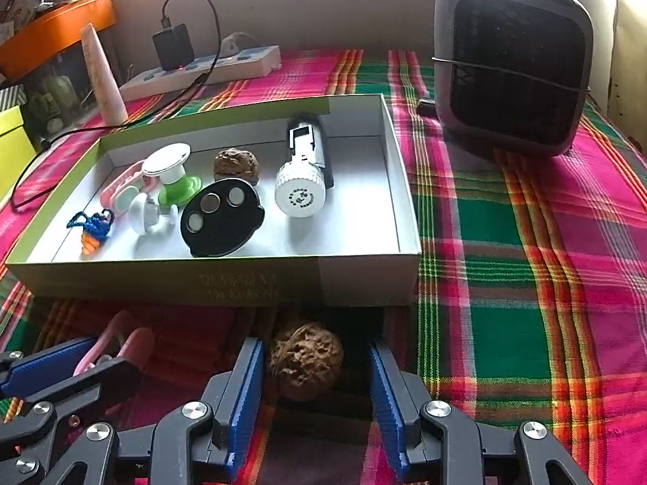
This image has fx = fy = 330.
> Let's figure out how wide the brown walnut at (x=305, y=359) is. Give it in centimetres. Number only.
2.5
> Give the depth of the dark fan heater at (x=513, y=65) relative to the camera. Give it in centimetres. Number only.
15.8
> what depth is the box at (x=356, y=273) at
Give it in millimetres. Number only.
124
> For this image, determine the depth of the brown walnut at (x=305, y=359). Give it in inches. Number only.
4.2
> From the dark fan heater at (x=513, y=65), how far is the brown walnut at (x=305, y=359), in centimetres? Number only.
21.6
